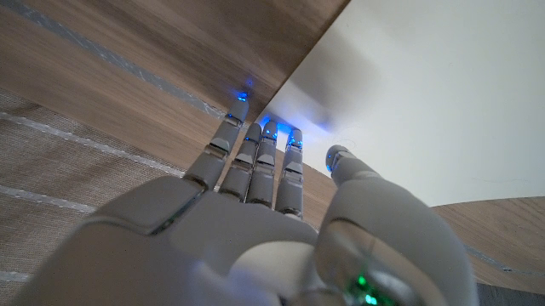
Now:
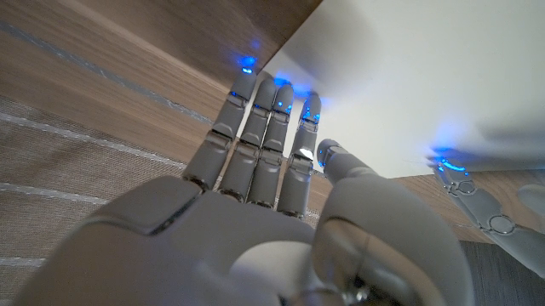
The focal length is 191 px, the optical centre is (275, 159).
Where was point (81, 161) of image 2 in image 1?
[114, 176]
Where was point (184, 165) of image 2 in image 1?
hidden
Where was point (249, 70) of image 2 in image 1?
moved
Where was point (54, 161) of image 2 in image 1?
[89, 174]
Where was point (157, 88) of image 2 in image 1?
[195, 88]
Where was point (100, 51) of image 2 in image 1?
[141, 45]
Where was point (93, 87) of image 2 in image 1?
[131, 93]
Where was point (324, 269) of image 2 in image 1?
on the gripper
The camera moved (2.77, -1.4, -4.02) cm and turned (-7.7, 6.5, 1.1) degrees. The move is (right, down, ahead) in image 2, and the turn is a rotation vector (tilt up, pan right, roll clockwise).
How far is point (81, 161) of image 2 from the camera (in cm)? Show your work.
Match in image 1: (114, 176)
Lens distortion: small
Corrected for the turn = (114, 176) rotated by (7.7, -6.5, -1.1) degrees = (74, 154)
Disparity in x = 74 - 81 = -7 px, too small to triangulate
Depth by eye ≈ 37.2 cm
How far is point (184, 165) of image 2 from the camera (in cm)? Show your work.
Match in image 1: hidden, so can't triangulate
Depth by eye ≈ 46.8 cm
